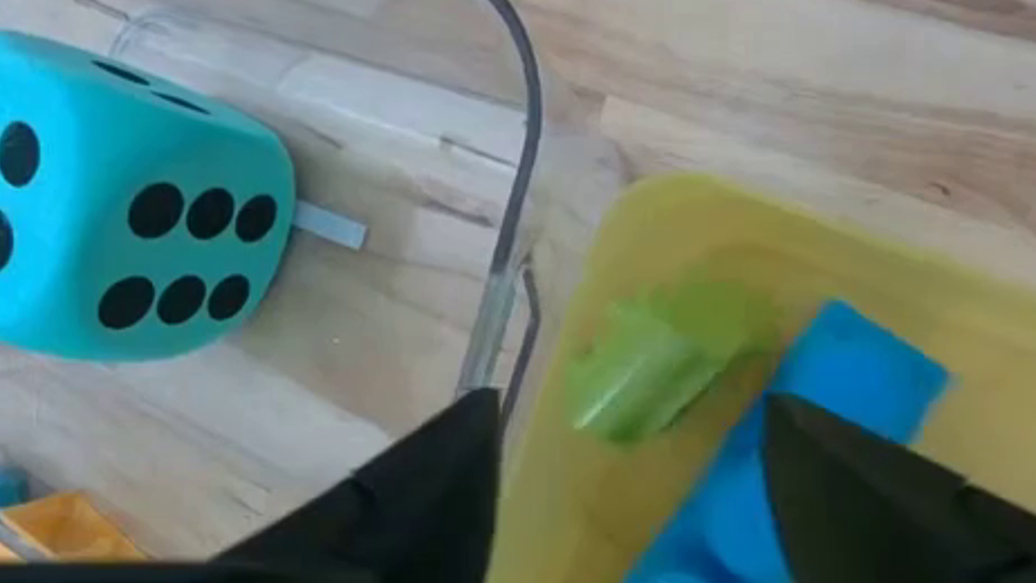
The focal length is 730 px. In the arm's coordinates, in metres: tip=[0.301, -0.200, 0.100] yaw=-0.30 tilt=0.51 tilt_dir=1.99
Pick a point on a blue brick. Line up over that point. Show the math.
Blue brick: at (745, 516)
Going straight down, the gripper lands at: (735, 366)
Offset right in the picture: about 0.010 m
Offset up in the picture: about -0.027 m
Picture right, in the arm's axes = (cos(yaw), sin(yaw)) = (cos(-0.30), sin(-0.30)) = (0.955, -0.296)
Picture up, in the arm's axes = (-sin(yaw), cos(yaw)) = (0.296, 0.955)
Move = offset right * picture right + offset up * picture up = 0.010 * (0.955, -0.296) + (-0.027) * (0.296, 0.955) = (0.002, -0.029) m
Target = tip + move = (0.301, -0.200) + (0.002, -0.029) = (0.303, -0.229) m
Length of the move = sqrt(0.002^2 + (-0.029)^2) = 0.029 m
Lined up before the move (within 0.02 m)? 0.029 >= 0.02, so no
